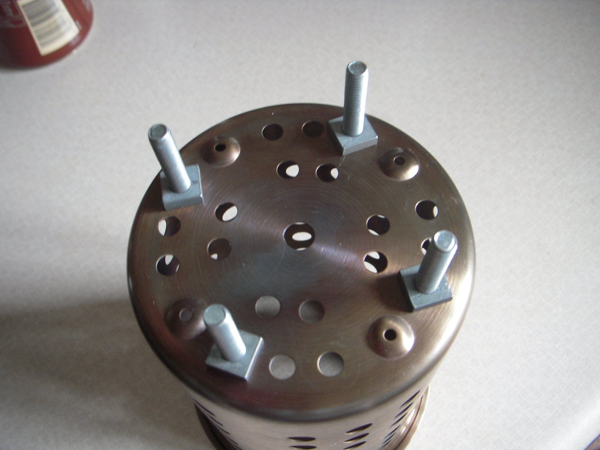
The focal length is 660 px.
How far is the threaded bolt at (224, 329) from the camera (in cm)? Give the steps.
Endpoints: (211, 304), (238, 361)
Physical size ≈ 1.7 cm
Apparent size = √((238 - 211)² + (361 - 304)²) = 63 px
Depth = focal length · physical size / apparent size = 660 · 1.7 / 63 = 17.8 cm
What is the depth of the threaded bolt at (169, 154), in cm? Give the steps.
Endpoints: (154, 124), (184, 192)
Physical size ≈ 2.2 cm
Apparent size = √((184 - 154)² + (192 - 124)²) = 74 px
Depth = focal length · physical size / apparent size = 660 · 2.2 / 74 = 19.6 cm
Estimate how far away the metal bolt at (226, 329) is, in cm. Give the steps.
Endpoints: (211, 304), (238, 361)
Physical size ≈ 1.7 cm
Apparent size = √((238 - 211)² + (361 - 304)²) = 63 px
Depth = focal length · physical size / apparent size = 660 · 1.7 / 63 = 17.8 cm
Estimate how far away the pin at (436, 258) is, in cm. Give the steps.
Endpoints: (450, 231), (422, 293)
Physical size ≈ 1.9 cm
Apparent size = √((450 - 422)² + (293 - 231)²) = 68 px
Depth = focal length · physical size / apparent size = 660 · 1.9 / 68 = 18.4 cm
